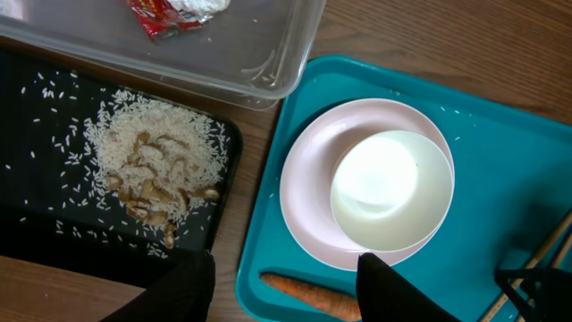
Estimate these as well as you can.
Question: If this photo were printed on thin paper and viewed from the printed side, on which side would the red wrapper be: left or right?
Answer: left

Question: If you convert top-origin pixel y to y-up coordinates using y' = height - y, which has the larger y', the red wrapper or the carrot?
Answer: the red wrapper

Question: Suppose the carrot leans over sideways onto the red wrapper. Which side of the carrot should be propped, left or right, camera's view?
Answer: left

